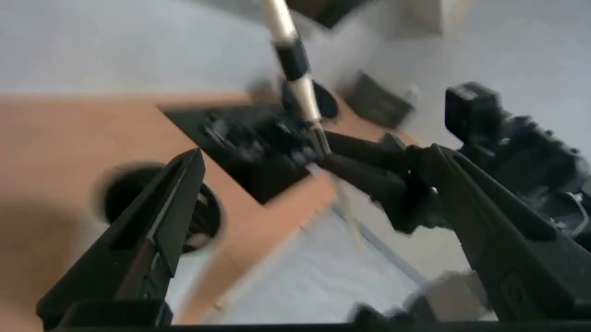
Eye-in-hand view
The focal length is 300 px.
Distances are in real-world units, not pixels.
**How much is the distance from point (x=312, y=27) to point (x=337, y=294)?**
Straight line: 59.7 inches.

**So how much further back is point (x=312, y=27) than point (x=34, y=105), then?**
Depth difference is 25.5 inches.

**In terms of distance to the camera, which is greater: point (x=45, y=214) or point (x=308, y=23)?**
point (x=308, y=23)

**please estimate depth for point (x=255, y=220)**
I'd estimate 26.9 inches.

**Please report the distance between the lens and point (x=337, y=294).**
72.9 inches or so.

**What is the distance between the camera and point (x=24, y=51)?**
It's 22.7 inches away.

